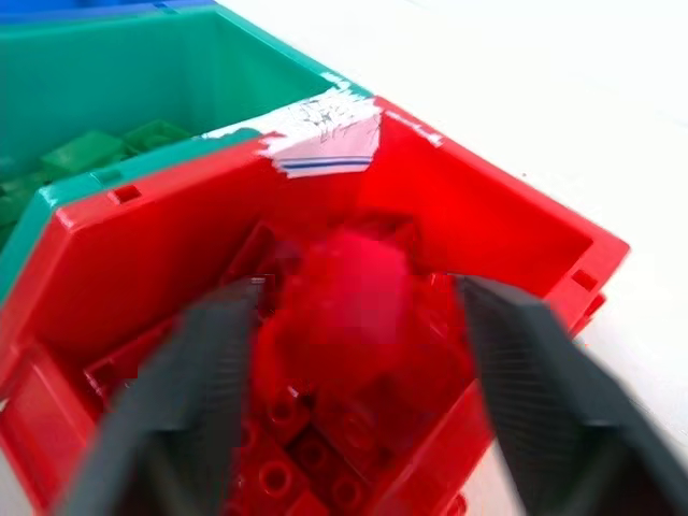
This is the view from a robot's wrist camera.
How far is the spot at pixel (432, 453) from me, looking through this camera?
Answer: 9.6 cm
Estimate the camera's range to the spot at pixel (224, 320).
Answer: 7.7 cm
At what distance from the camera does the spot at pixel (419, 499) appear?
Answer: 9.1 cm
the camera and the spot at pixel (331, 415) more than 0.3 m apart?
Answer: no
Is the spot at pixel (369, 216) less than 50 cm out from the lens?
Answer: yes
